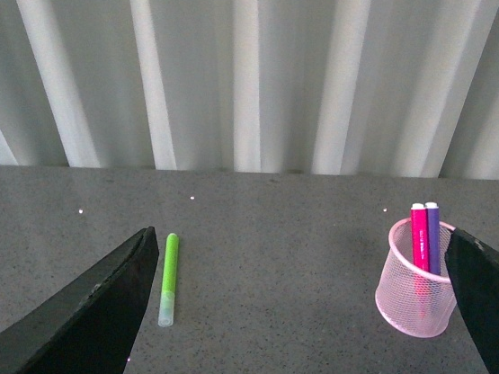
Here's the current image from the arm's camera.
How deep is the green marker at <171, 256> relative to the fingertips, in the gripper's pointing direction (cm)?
About 26.2 centimetres.
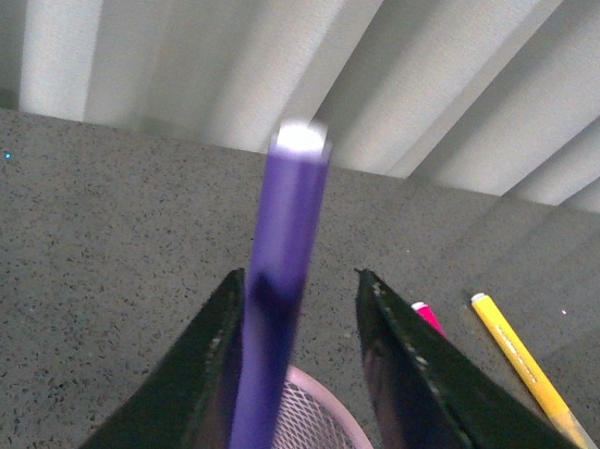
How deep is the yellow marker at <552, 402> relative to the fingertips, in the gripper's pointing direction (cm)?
About 12.7 centimetres.
